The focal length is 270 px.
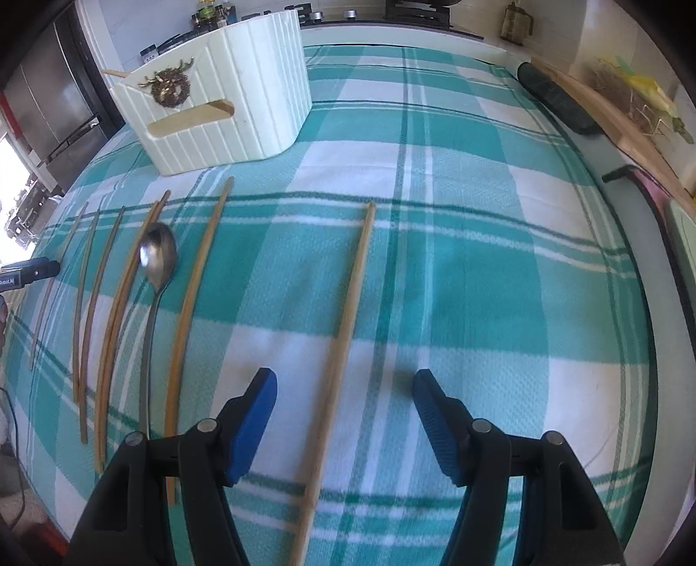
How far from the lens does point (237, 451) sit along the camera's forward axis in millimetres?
66

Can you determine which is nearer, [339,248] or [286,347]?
[286,347]

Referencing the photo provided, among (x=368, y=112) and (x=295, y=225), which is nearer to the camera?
(x=295, y=225)

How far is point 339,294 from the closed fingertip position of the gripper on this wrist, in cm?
4.2

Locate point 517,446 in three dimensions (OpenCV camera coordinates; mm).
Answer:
(56, 46, 62)

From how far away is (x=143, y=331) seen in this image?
139 mm

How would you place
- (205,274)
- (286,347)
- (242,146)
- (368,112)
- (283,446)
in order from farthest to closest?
(368,112)
(242,146)
(205,274)
(286,347)
(283,446)

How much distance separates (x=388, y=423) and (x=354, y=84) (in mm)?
372

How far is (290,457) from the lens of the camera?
0.108 metres

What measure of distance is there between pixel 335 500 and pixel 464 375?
0.283 feet

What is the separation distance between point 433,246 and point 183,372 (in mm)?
162

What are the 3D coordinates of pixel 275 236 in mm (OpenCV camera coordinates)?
(-43, -41, 160)

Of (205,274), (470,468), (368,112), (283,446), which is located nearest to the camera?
(470,468)

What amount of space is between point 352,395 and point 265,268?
0.087 meters

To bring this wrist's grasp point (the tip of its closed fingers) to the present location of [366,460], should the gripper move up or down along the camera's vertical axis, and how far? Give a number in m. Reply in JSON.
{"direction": "down", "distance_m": 0.036}

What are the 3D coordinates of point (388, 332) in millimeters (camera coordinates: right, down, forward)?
(22, 16, 131)

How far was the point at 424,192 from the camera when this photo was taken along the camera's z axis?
168 millimetres

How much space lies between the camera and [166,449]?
62mm

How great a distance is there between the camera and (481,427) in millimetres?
70

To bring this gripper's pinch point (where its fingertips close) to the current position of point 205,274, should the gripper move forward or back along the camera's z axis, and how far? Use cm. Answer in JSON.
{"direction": "forward", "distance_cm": 2.4}

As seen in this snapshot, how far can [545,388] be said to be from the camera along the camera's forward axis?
10.9 centimetres

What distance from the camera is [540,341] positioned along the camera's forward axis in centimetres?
11.9

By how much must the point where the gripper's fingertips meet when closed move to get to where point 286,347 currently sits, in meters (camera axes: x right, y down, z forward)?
(-0.030, -0.013, 0.002)

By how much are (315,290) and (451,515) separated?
0.138m

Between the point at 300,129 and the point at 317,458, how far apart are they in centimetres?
25.9

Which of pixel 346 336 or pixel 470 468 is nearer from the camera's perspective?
pixel 470 468

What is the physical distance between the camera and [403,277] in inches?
5.61
